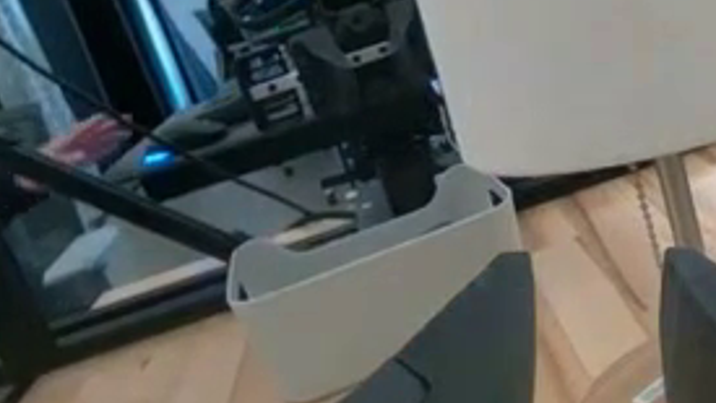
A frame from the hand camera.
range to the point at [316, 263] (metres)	0.662
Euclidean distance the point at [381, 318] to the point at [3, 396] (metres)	0.397
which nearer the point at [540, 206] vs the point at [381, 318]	point at [381, 318]
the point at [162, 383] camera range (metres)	0.703
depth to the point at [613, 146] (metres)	0.263
